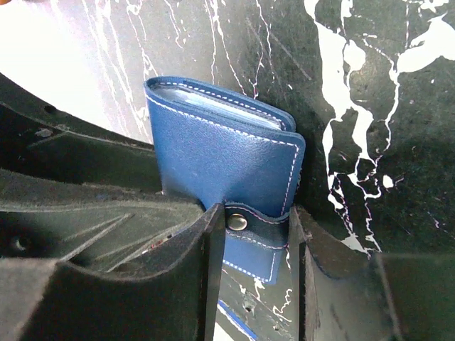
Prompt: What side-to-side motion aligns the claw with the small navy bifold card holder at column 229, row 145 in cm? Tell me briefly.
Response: 1.0 cm to the left.

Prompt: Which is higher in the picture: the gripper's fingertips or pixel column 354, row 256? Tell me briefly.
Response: In the picture, the gripper's fingertips appear higher than pixel column 354, row 256.

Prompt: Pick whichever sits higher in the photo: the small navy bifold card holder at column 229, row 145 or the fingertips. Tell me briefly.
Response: In the photo, the small navy bifold card holder at column 229, row 145 appears higher than the fingertips.

